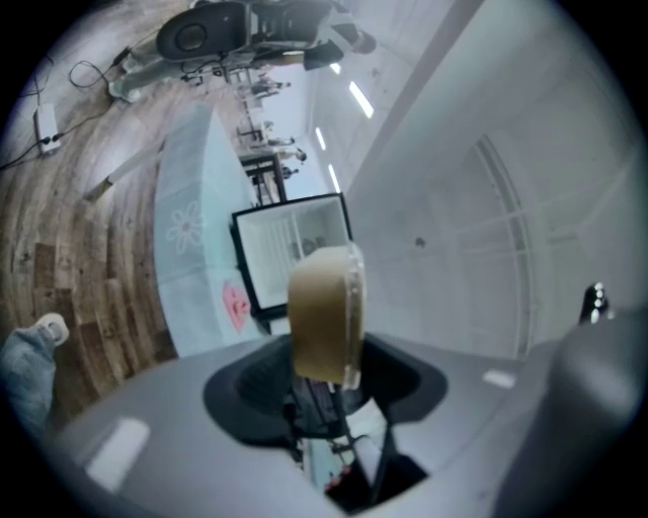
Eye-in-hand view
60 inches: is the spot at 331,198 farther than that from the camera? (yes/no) No
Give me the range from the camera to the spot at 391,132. 48.8 inches
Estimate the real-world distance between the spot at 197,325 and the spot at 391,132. 79.8 inches
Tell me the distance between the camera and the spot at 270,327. 22.4 inches
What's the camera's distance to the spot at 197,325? 12.1 inches
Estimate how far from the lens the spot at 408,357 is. 2.6 inches
